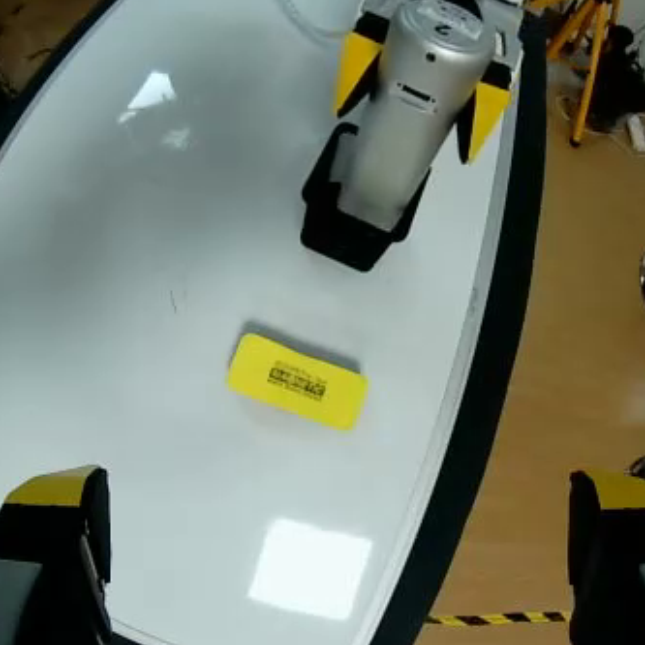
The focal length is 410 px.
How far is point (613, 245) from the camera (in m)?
1.37
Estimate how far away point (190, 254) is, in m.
0.36
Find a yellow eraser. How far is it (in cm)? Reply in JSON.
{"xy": [272, 372], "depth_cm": 31.7}
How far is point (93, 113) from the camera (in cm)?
37.6
